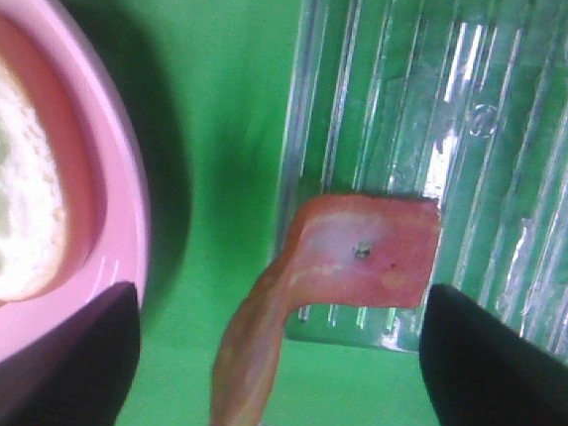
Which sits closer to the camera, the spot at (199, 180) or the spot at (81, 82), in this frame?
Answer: the spot at (81, 82)
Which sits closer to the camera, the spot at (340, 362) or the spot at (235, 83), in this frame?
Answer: the spot at (235, 83)
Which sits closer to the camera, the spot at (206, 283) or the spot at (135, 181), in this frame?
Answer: the spot at (135, 181)
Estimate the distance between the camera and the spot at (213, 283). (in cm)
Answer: 18.6 cm
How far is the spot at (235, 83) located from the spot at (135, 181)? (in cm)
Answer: 4.7 cm
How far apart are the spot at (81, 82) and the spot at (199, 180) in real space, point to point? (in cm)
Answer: 4.9 cm
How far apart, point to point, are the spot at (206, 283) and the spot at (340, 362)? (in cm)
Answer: 6.1 cm
